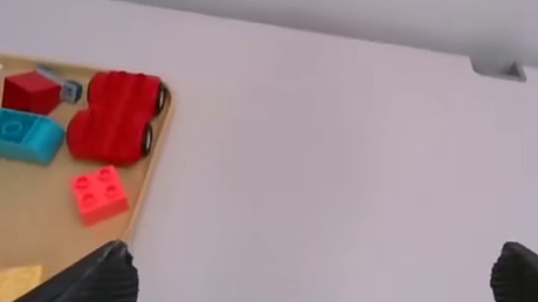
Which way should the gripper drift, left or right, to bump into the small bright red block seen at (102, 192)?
left
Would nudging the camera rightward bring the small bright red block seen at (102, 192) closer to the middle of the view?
no
